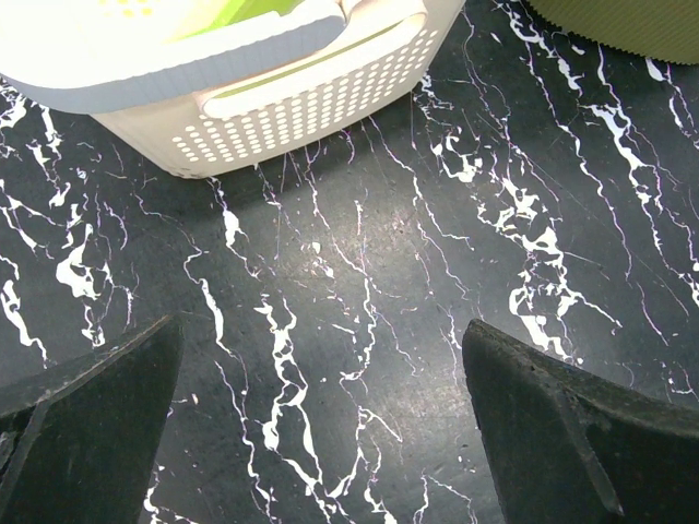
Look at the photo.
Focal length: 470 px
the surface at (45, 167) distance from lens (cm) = 36
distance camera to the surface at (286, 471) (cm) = 35
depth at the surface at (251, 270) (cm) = 36
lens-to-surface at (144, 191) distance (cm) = 36
